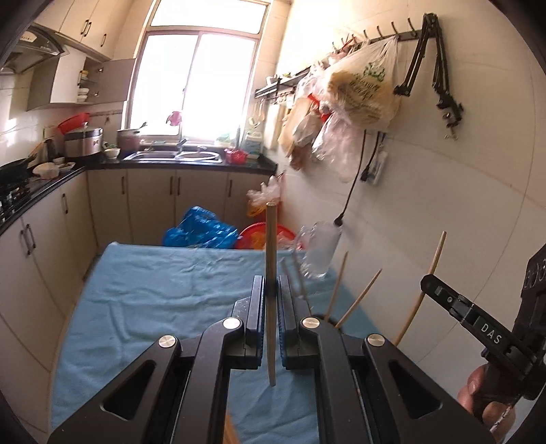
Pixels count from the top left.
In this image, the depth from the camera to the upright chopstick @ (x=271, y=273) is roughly 11 centimetres.
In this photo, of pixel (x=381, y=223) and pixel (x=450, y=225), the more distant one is pixel (x=381, y=223).
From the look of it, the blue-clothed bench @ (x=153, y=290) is 41 centimetres from the camera.
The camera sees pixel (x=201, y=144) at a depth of 172 centimetres.
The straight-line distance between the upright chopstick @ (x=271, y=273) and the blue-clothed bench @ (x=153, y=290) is 42 centimetres.
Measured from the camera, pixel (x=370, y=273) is 64 centimetres away.
